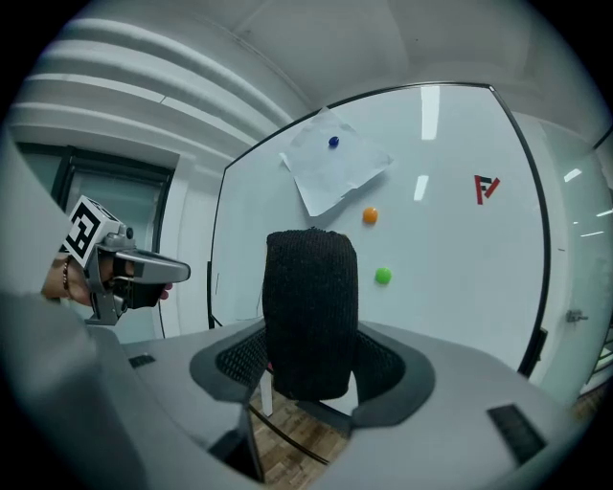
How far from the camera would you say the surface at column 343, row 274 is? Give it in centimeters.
Its depth is about 8 cm.
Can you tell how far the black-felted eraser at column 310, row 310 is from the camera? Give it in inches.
The camera is 3 in from the black-felted eraser at column 310, row 310.
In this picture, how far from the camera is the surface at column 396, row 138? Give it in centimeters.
Approximately 24 cm.
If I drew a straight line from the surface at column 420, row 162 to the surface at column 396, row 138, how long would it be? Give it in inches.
roughly 3 in
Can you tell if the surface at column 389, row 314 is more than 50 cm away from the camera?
no
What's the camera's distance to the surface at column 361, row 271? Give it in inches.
Approximately 11 in.
